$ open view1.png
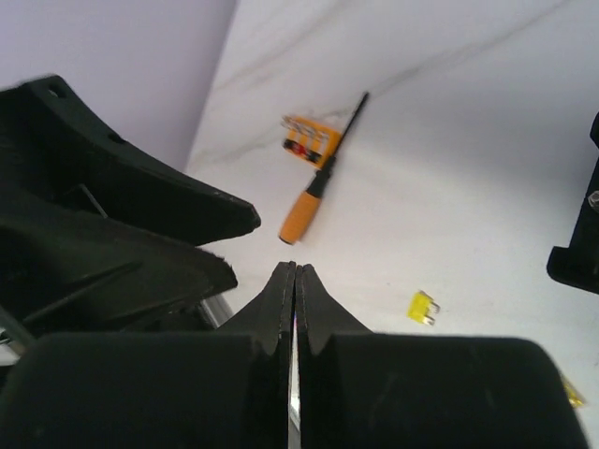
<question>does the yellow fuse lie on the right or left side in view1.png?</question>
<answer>Right.</answer>
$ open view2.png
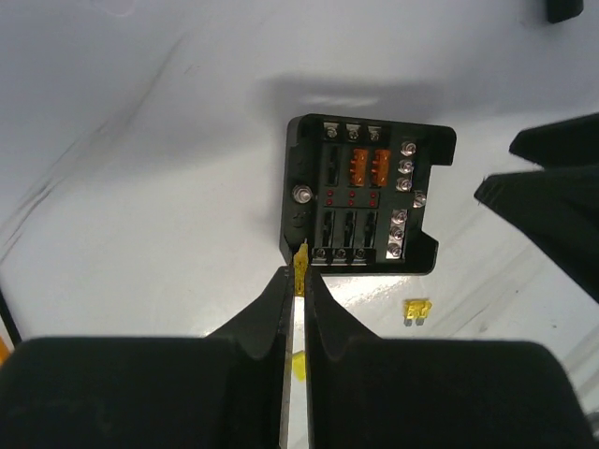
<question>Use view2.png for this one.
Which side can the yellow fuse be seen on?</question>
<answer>Right.</answer>
